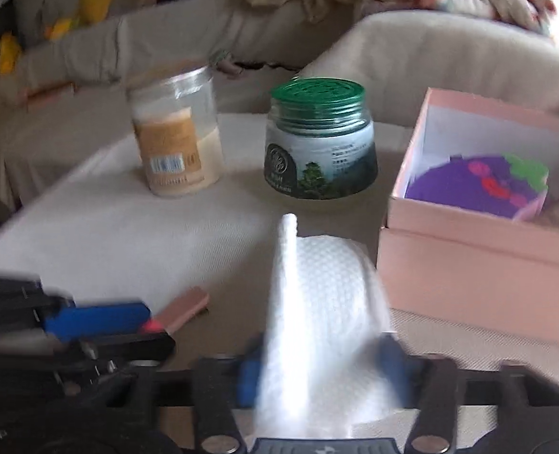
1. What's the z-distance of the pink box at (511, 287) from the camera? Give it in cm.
14.0 centimetres
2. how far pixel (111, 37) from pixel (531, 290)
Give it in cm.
159.4 centimetres
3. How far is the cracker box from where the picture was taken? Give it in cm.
I don't see the cracker box anywhere in the frame.
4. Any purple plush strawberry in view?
Yes
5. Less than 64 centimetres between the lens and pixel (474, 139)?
Yes
